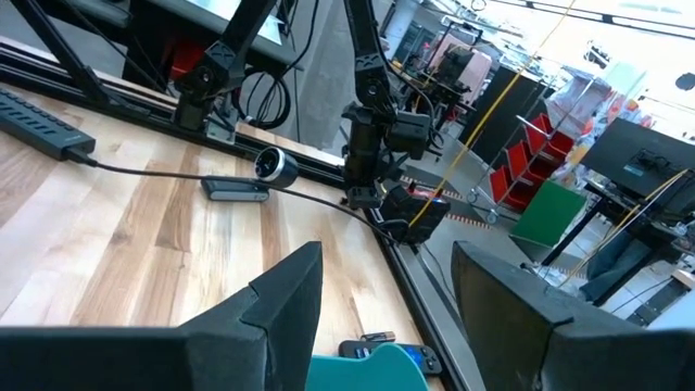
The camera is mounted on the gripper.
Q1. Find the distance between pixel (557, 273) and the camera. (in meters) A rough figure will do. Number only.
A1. 3.29

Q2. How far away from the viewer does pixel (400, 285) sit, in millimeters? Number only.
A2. 569

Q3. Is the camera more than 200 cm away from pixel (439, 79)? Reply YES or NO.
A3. YES

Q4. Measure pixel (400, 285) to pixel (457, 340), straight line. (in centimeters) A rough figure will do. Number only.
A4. 12

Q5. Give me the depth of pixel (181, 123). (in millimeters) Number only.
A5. 629

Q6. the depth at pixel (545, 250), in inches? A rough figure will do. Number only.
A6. 160

